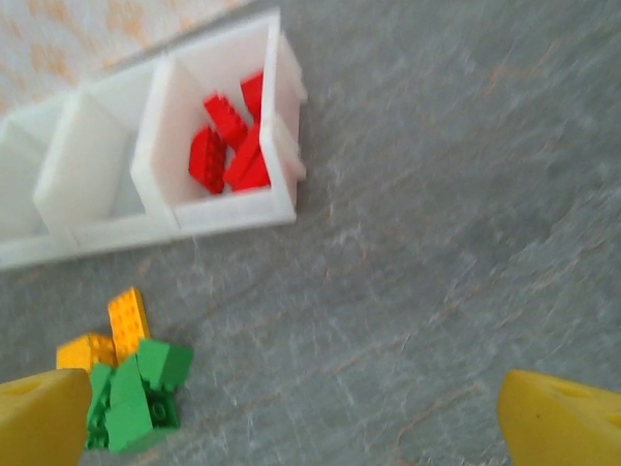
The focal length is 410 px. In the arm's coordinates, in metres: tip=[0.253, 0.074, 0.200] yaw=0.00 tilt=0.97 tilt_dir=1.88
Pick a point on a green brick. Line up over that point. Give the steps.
Green brick: at (164, 364)
Spot straight below the gripper: (420, 415)
Error right in the picture ≈ -0.179 m
Error up in the picture ≈ 0.037 m
Picture right, in the arm's axes = (cos(yaw), sin(yaw)) = (cos(0.00), sin(0.00)) = (1.000, 0.000)
Picture up, in the arm's axes = (-sin(yaw), cos(yaw)) = (0.000, 1.000)
Move = error right × picture right + error up × picture up = -0.179 × (1.000, 0.000) + 0.037 × (0.000, 1.000) = (-0.179, 0.037) m
Target = tip + move = (0.253, 0.074) + (-0.179, 0.037) = (0.074, 0.111) m
Distance to move = √((-0.179)² + 0.037²) = 0.183 m
Lined up to begin with (within 0.02 m)? 0.183 ≥ 0.02, so no
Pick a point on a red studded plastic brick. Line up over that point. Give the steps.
Red studded plastic brick: at (231, 127)
Spot straight below the gripper: (420, 415)
Error right in the picture ≈ -0.134 m
Error up in the picture ≈ 0.247 m
Picture right, in the arm's axes = (cos(yaw), sin(yaw)) = (cos(0.00), sin(0.00)) = (1.000, 0.000)
Picture up, in the arm's axes = (-sin(yaw), cos(yaw)) = (0.000, 1.000)
Move = error right × picture right + error up × picture up = -0.134 × (1.000, 0.000) + 0.247 × (0.000, 1.000) = (-0.134, 0.247) m
Target = tip + move = (0.253, 0.074) + (-0.134, 0.247) = (0.119, 0.321) m
Distance to move = √((-0.134)² + 0.247²) = 0.281 m
Lined up to begin with (within 0.02 m)? 0.281 ≥ 0.02, so no
